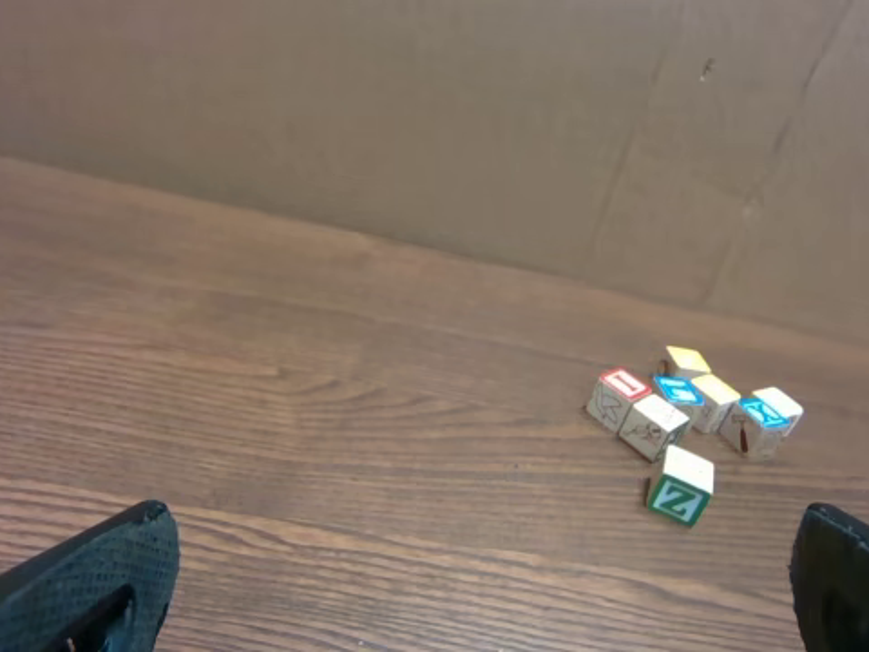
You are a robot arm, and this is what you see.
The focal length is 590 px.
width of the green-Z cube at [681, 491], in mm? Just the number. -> 31
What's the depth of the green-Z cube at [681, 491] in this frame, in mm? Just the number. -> 345
